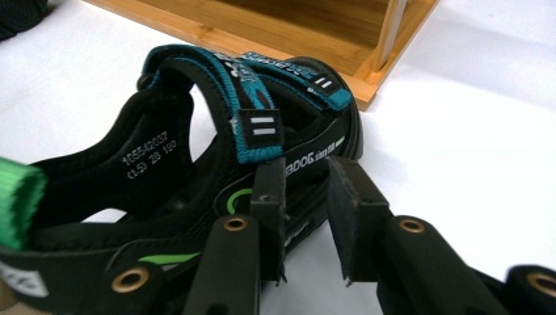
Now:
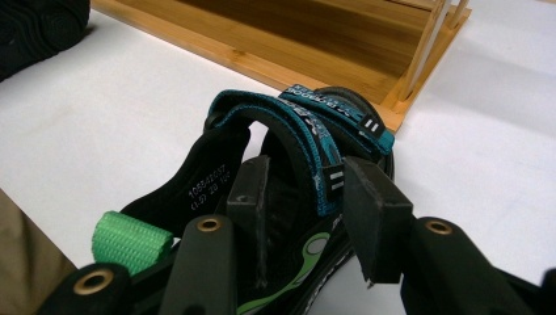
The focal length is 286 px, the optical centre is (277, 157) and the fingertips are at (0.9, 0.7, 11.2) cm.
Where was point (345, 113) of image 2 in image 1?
[294, 72]
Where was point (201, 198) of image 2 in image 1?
[140, 167]
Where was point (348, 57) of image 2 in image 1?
[320, 29]
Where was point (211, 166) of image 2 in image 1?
[149, 132]
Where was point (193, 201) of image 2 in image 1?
[130, 169]
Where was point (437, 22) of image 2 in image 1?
out of view
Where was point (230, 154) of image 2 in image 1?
[171, 120]
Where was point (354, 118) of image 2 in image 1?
[304, 76]
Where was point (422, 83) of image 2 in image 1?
[398, 53]
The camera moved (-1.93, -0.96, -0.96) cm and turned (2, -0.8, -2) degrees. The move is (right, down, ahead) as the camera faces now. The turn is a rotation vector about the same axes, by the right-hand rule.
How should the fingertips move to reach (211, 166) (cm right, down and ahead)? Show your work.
In image 1: (149, 132)
Lens distortion: small
Corrected for the turn = (149, 132) rotated by (-2, 0.8, 2) degrees = (155, 138)
Parallax in x = 155 - 211 = -56 px
Pixels from centre = 155 - 277 = -122 px
Depth = (focal length × move right - pixels from centre × move ahead) / parallax = (286 × (-1.93) - (-122) × (-0.96)) / (-56) = (-551.98 - 117.12) / (-56) = -669.1 / (-56) = 11.9 cm
Right of the camera = (x - centre x) × depth / focal length = (211 - 277) × 11.9 / 286 = -2.7 cm
Down from the camera = (y - centre y) × depth / focal length = (166 - 157) × 11.9 / 286 = 0.4 cm
From the fingertips = (right, down, depth) - fingertips = (-2.7, 0.4, 11.9) - (0.9, 0.7, 11.2) = (-3.6, -0.3, 0.7) cm
Would the fingertips close on that exact spot? maybe
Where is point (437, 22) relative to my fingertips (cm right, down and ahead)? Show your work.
In image 1: out of view, so can't triangulate
Estimated depth ≈ 17.9 cm
Right of the camera = (x - centre x) × depth / focal length = (437 - 277) × 17.9 / 286 = 10.0 cm
Down from the camera = (y - centre y) × depth / focal length = (22 - 157) × 17.9 / 286 = -8.4 cm
From the fingertips = (right, down, depth) - fingertips = (10.0, -8.4, 17.9) - (0.9, 0.7, 11.2) = (9.1, -9.1, 6.7) cm
Would the fingertips close on that exact spot? no
